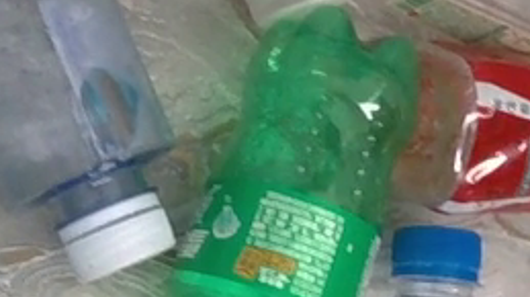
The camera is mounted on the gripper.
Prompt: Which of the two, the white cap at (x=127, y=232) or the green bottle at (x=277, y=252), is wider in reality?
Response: The green bottle

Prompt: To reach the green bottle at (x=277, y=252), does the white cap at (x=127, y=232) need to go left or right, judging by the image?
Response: Right

